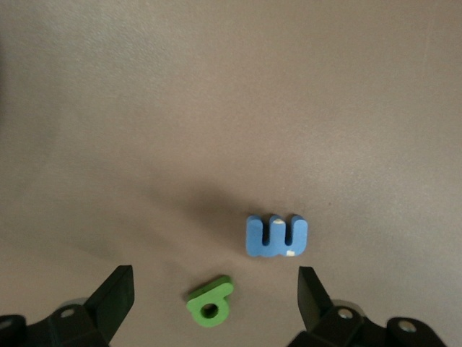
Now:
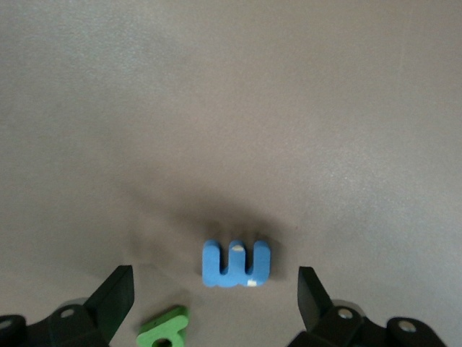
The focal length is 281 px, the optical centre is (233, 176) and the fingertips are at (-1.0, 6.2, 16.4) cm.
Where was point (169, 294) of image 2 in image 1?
[215, 264]
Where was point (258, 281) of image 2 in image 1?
[296, 251]
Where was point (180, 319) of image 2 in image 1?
[226, 286]
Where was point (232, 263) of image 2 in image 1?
[273, 236]
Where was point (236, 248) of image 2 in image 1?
[277, 221]
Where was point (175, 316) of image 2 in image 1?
[221, 284]
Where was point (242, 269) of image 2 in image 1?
[283, 240]
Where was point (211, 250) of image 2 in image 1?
[253, 224]
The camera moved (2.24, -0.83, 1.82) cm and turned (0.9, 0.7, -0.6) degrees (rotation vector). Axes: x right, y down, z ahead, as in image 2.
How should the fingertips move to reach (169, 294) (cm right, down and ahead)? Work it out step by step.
Match in image 1: (215, 264)
Lens distortion: small
Without the rotation = (215, 264) rotated by (-0.9, -0.7, 0.6) degrees = (211, 269)
Parallax in x = 211 - 169 = 42 px
Pixels from centre = 211 - 233 = -22 px
Depth = (focal length * move right - pixels from centre * move ahead) / parallax = (281 * 2.24 - (-22) * 1.82) / 42 = (629.44 - (-40.04)) / 42 = 669.48 / 42 = 15.9 cm
Right of the camera = (x - centre x) * depth / focal length = (169 - 233) * 15.9 / 281 = -3.6 cm
Down from the camera = (y - centre y) * depth / focal length = (294 - 176) * 15.9 / 281 = 6.7 cm
From the fingertips = (right, down, depth) - fingertips = (-3.6, 6.7, 15.9) - (-1.0, 6.2, 16.4) = (-2.6, 0.5, -0.5) cm
Between the fingers? maybe
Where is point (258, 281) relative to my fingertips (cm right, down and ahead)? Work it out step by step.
Match in image 1: (296, 251)
Lens distortion: small
Without the rotation = (296, 251) rotated by (-0.9, -0.7, 0.6) degrees = (292, 256)
Parallax in x = 292 - 258 = 34 px
Pixels from centre = 292 - 233 = 59 px
Depth = (focal length * move right - pixels from centre * move ahead) / parallax = (281 * 2.24 - 59 * 1.82) / 34 = (629.44 - 107.38) / 34 = 522.06 / 34 = 15.4 cm
Right of the camera = (x - centre x) * depth / focal length = (258 - 233) * 15.4 / 281 = 1.4 cm
Down from the camera = (y - centre y) * depth / focal length = (281 - 176) * 15.4 / 281 = 5.8 cm
From the fingertips = (right, down, depth) - fingertips = (1.4, 5.8, 15.4) - (-1.0, 6.2, 16.4) = (2.4, -0.4, -1.0) cm
Between the fingers? maybe
